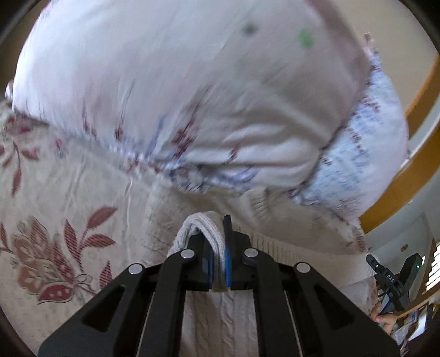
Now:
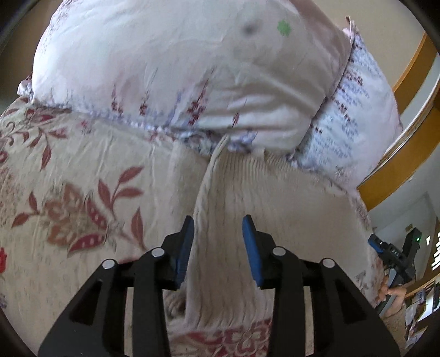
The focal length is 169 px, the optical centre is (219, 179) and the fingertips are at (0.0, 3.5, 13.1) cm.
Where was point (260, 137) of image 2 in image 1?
[262, 174]
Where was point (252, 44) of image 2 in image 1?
[263, 57]
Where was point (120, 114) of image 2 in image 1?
[95, 136]
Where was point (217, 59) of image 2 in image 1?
[214, 75]
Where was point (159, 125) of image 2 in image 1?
[140, 152]
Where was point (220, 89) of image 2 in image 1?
[215, 115]
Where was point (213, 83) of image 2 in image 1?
[206, 107]
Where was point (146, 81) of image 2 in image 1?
[120, 99]
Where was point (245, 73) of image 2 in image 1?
[251, 96]
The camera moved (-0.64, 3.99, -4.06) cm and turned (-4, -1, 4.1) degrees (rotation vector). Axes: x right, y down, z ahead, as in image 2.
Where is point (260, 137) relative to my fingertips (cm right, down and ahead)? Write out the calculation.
Match in image 1: (262, 174)
Lens distortion: too large to triangulate
Depth ~ 25.0 cm
Right of the camera ~ 6.4 cm
Down from the camera ~ -6.5 cm
Offset = (right, down, depth) - fingertips = (6.4, -6.5, 25.0) - (0.0, 3.5, 13.1) = (6.4, -10.0, 11.9) cm
Between the fingers? no
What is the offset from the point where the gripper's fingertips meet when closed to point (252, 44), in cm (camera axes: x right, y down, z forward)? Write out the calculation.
Match in image 1: (263, 57)
Lens distortion: too large to triangulate
Depth ~ 14.2 cm
Right of the camera ~ 3.8 cm
Down from the camera ~ -15.2 cm
Offset = (right, down, depth) - fingertips = (3.8, -15.2, 14.2) - (0.0, 3.5, 13.1) = (3.8, -18.7, 1.1) cm
Between the fingers? no
